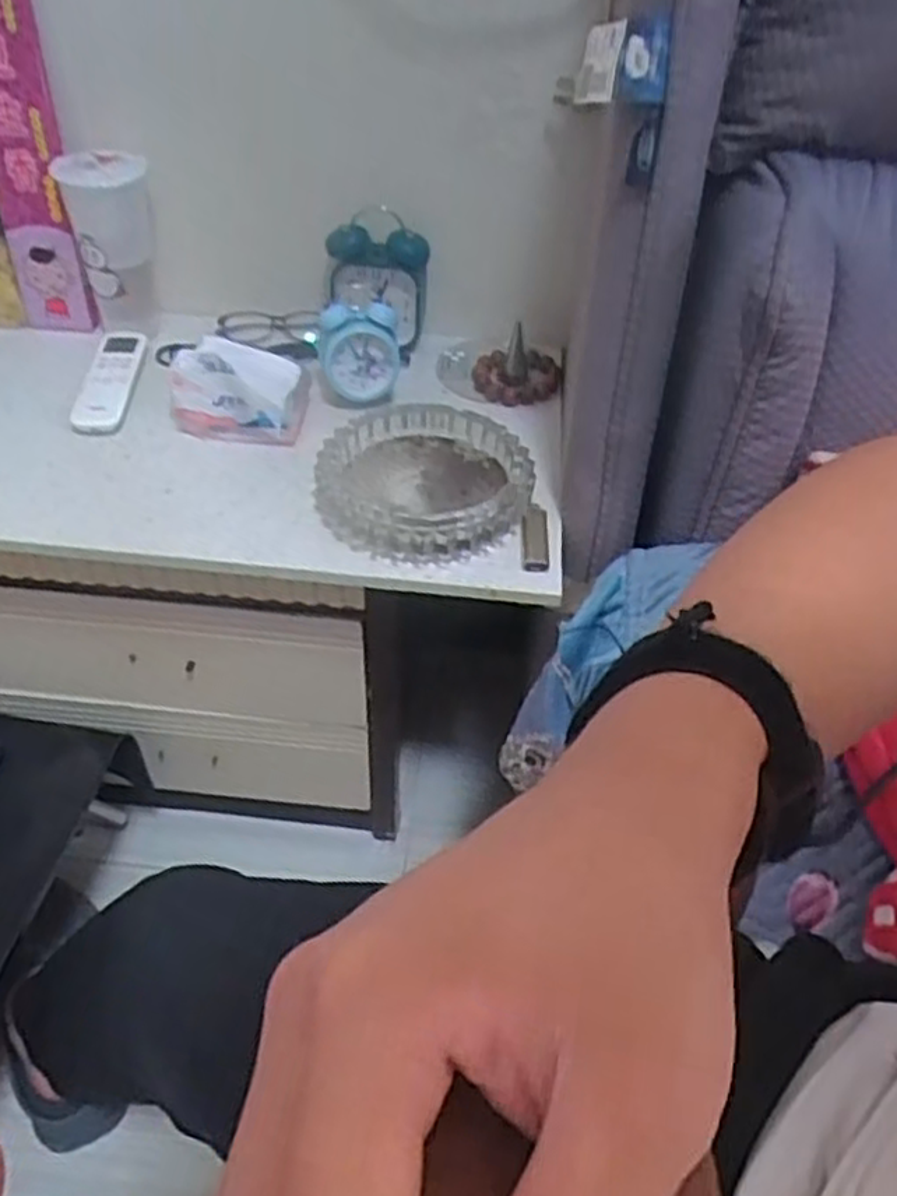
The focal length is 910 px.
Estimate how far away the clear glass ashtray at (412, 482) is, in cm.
81.0
